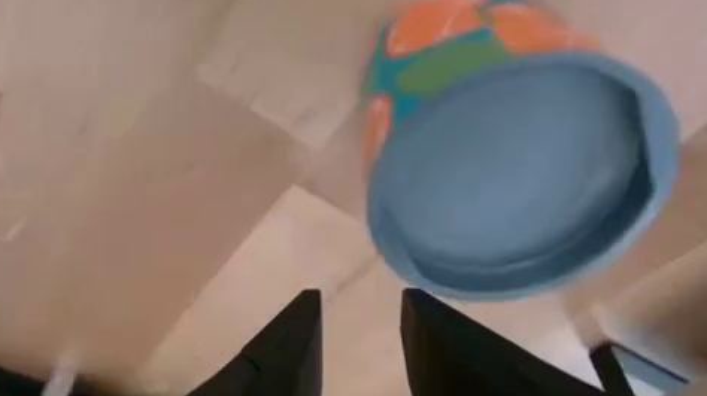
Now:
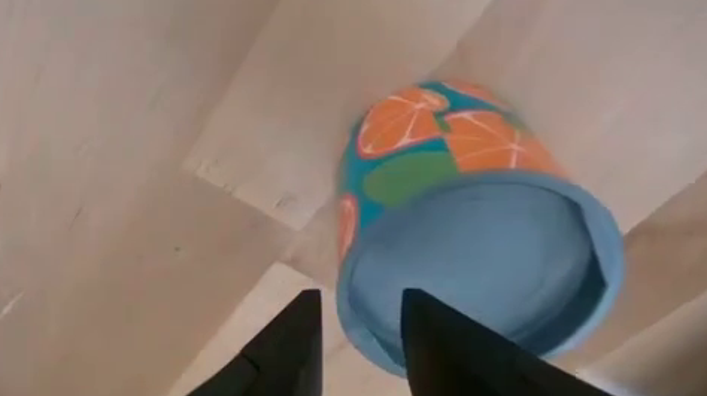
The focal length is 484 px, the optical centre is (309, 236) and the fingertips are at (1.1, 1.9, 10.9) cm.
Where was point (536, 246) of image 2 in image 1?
[576, 149]
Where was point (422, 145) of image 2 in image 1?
[464, 35]
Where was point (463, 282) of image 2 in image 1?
[495, 191]
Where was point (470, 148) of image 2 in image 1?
[520, 31]
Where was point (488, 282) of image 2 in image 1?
[522, 191]
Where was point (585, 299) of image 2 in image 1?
[627, 209]
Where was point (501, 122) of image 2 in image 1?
[548, 14]
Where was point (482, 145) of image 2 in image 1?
[533, 28]
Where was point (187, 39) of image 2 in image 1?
out of view
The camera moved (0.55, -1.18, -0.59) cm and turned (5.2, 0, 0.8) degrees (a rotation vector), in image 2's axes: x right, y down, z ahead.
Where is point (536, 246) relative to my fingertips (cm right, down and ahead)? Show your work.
In image 1: (576, 149)
Lens distortion: small
Corrected for the turn = (576, 149) rotated by (-5.2, 0, -0.8) degrees = (572, 190)
Disparity in y = 190 - 246 = -56 px
Pixels from centre = 190 - 236 = -46 px
Depth = (focal length · move down - pixels from centre · move ahead) / disparity = (484 · (-1.18) - (-46) · (-0.59)) / (-56) = (-571.12 - 27.14) / (-56) = -598.26 / (-56) = 10.7 cm
Right of the camera = (x - centre x) · depth / focal length = (536 - 309) · 10.7 / 484 = 5.0 cm
Down from the camera = (y - centre y) · depth / focal length = (246 - 236) · 10.7 / 484 = 0.2 cm
From the fingertips = (right, down, depth) - fingertips = (5.0, 0.2, 10.7) - (1.1, 1.9, 10.9) = (3.9, -1.7, -0.2) cm
If I closed now, would that point be between the fingertips? maybe
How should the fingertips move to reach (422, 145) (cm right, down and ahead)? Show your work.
In image 1: (464, 35)
Lens distortion: small
Corrected for the turn = (464, 35) rotated by (-5.2, 0, -0.8) degrees = (457, 83)
Disparity in y = 83 - 145 = -62 px
Pixels from centre = 83 - 236 = -153 px
Depth = (focal length · move down - pixels from centre · move ahead) / disparity = (484 · (-1.18) - (-153) · (-0.59)) / (-62) = (-571.12 - 90.27) / (-62) = -661.39 / (-62) = 10.7 cm
Right of the camera = (x - centre x) · depth / focal length = (422 - 309) · 10.7 / 484 = 2.5 cm
Down from the camera = (y - centre y) · depth / focal length = (145 - 236) · 10.7 / 484 = -2.0 cm
From the fingertips = (right, down, depth) - fingertips = (2.5, -2.0, 10.7) - (1.1, 1.9, 10.9) = (1.4, -3.9, -0.2) cm
If I closed now, would that point be between the fingertips? no
